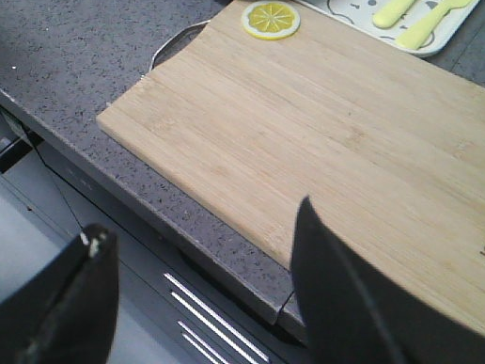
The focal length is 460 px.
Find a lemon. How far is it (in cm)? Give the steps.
Pixel: (269, 20)
Edge pixels: (242, 20), (299, 20)
Apparent size = 299 - 242 = 57 px
True size ≈ 5.7 cm
Depth = focal length · true size / apparent size = 460 · 5.7 / 57 = 46.0 cm
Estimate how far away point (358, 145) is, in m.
0.379
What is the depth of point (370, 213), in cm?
34.3
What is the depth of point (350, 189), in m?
0.356
